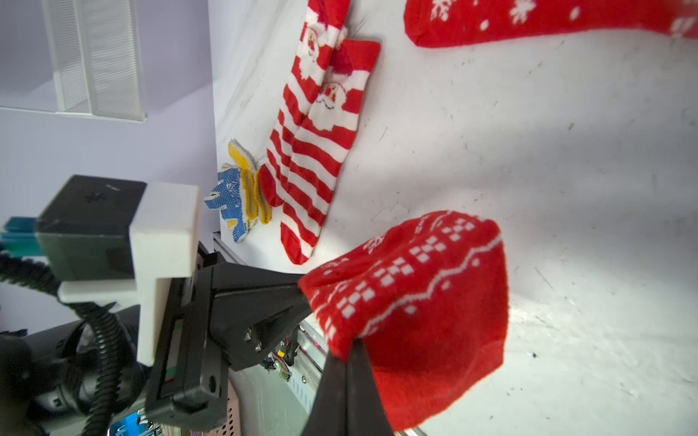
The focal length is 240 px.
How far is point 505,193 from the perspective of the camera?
5.78 inches

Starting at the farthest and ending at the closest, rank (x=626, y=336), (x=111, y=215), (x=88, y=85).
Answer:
1. (x=88, y=85)
2. (x=626, y=336)
3. (x=111, y=215)

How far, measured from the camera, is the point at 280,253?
0.373m

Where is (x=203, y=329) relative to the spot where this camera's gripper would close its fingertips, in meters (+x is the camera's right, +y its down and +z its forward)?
(-0.080, 0.010, 0.043)

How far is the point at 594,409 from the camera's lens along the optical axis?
0.127 meters

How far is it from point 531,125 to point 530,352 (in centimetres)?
12.3

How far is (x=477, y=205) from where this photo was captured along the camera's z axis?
15.9 cm

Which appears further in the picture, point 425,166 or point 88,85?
point 88,85

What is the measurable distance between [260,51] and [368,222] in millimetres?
295

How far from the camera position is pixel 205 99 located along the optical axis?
0.545 meters

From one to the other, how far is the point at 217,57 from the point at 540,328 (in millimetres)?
612

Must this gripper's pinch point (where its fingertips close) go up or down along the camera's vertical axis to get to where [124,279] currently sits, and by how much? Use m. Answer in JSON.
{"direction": "up", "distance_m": 0.023}

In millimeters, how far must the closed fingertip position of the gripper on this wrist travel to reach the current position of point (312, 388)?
303

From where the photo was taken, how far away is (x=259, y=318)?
15.9cm

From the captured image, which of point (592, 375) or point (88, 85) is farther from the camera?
point (88, 85)

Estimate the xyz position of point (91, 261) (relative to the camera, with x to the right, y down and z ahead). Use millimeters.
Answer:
(-104, 18, 100)

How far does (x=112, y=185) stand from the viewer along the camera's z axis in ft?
0.340

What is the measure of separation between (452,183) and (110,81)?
1.598ft

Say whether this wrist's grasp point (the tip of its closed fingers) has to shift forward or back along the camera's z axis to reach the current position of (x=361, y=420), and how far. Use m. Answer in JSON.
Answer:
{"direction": "back", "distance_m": 0.036}

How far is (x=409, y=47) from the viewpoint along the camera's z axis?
7.24 inches

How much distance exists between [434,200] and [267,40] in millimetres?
315

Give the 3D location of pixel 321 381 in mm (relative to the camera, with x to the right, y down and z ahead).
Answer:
(-7, 47, 74)

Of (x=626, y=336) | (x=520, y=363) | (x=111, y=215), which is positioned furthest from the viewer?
(x=520, y=363)

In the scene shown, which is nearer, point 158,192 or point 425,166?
point 158,192

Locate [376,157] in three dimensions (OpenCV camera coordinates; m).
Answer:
(0.029, -0.047, 0.218)

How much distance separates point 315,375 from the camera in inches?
13.17

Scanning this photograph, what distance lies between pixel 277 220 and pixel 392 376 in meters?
0.307
